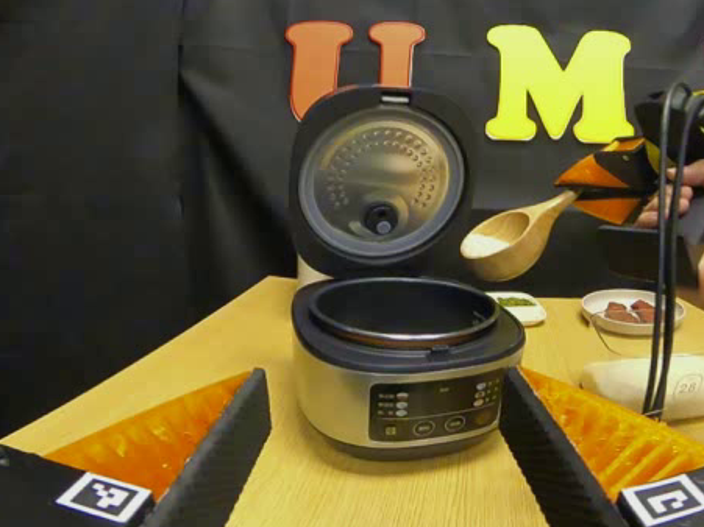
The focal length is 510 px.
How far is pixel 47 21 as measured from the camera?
2.222ft

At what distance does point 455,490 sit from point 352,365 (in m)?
0.163

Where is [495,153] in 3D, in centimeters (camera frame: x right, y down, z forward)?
(29.5, -25.1, 96.8)

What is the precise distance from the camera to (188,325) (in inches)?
46.10

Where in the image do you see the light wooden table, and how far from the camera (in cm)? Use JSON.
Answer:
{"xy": [378, 516], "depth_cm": 37.1}

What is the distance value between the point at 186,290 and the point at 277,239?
0.895ft

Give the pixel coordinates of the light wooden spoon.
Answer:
(512, 239)

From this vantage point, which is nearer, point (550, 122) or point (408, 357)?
point (408, 357)

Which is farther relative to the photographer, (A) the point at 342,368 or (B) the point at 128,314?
(B) the point at 128,314

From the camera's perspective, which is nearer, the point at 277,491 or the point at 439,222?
the point at 277,491

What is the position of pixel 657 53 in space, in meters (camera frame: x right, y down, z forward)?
(0.668, -0.492, 0.842)

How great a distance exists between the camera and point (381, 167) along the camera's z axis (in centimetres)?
57.1

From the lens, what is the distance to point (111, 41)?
32.15 inches

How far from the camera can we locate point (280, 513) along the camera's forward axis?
371 millimetres

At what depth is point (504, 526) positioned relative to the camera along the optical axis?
0.346 m

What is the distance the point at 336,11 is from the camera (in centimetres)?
94.3

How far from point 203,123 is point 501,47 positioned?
68.6 cm

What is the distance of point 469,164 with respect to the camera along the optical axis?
0.554 m

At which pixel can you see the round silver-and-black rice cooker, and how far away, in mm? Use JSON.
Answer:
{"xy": [406, 365], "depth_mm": 412}

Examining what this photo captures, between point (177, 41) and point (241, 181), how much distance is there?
391mm
